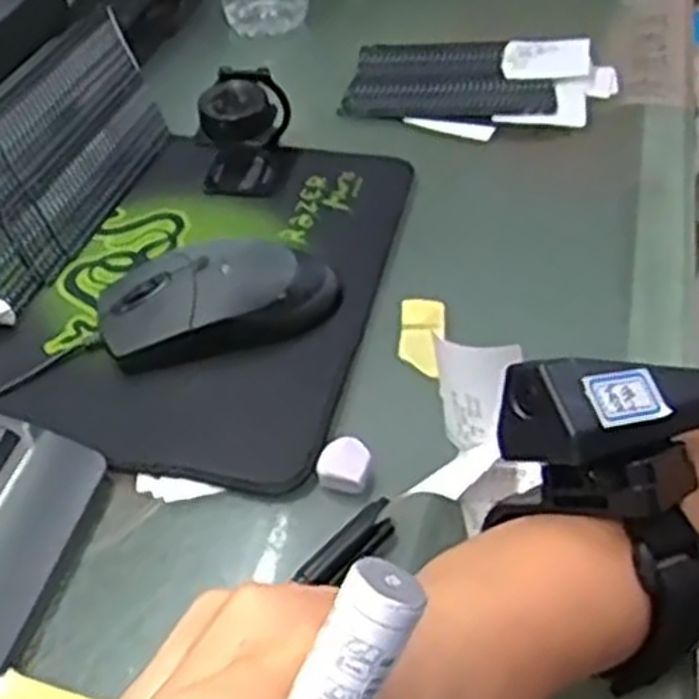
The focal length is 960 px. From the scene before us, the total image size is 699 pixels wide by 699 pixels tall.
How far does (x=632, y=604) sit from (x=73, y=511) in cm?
21.4

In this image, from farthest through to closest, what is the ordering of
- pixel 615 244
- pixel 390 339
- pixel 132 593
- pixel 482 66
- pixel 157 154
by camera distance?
pixel 482 66, pixel 157 154, pixel 615 244, pixel 390 339, pixel 132 593

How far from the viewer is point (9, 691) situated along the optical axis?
199mm

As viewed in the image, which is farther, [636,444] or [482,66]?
[482,66]

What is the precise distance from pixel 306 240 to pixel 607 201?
0.17m

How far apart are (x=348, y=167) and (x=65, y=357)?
209 millimetres

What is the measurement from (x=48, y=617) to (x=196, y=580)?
0.183ft

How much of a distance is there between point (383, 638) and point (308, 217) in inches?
14.58

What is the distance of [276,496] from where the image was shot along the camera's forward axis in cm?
38.7

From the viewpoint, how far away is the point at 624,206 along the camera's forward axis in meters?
0.54

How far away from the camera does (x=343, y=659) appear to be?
0.582 feet

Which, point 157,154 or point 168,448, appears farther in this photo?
point 157,154

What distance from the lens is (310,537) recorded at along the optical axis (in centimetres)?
37.3

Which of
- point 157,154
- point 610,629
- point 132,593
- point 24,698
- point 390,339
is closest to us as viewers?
point 24,698

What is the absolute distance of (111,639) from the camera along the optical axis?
1.149 feet

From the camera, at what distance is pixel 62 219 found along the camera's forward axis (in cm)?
49.8

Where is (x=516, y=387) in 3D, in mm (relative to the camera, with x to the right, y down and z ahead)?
(49, 11, 288)

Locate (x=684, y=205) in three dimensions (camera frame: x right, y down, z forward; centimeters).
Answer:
(18.3, -8.0, 53.0)

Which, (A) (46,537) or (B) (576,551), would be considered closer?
(B) (576,551)

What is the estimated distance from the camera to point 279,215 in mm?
527

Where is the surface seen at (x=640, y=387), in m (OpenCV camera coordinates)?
(0.087, 0.011, 0.292)

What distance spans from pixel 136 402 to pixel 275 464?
0.07 meters

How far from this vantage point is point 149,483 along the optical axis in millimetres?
396
